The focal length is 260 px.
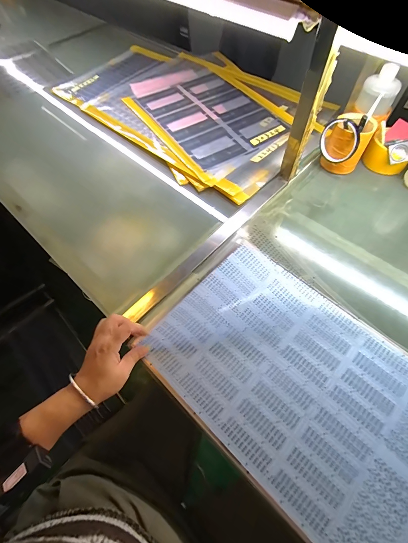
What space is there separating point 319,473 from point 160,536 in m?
0.230

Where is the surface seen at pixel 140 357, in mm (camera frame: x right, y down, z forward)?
(-101, 137, 420)

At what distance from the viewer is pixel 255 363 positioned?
16.55 inches

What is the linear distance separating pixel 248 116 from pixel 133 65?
487 millimetres

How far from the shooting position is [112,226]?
625 millimetres

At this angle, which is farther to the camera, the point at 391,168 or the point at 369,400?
the point at 391,168

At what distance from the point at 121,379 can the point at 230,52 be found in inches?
61.81

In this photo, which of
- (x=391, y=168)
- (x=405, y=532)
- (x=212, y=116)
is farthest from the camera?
(x=212, y=116)

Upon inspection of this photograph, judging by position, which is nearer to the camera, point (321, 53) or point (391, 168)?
point (321, 53)

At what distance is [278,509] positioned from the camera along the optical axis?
0.334 m

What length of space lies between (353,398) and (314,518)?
0.161 meters

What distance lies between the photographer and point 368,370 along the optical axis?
41.0 centimetres

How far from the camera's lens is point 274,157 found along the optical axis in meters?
0.645

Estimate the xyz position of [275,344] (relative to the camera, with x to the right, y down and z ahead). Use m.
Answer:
(0.117, 0.121, 0.432)

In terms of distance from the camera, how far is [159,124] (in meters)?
0.717

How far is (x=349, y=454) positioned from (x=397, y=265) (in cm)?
34.4

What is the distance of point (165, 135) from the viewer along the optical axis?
692mm

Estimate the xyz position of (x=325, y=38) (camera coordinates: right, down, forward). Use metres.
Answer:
(0.180, -0.344, 0.387)

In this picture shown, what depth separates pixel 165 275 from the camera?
511 mm

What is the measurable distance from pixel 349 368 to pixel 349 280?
0.513 ft

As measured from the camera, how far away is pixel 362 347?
42.7 centimetres

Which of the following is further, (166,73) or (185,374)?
(166,73)

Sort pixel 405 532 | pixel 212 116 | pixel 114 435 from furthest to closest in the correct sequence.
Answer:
pixel 212 116, pixel 114 435, pixel 405 532
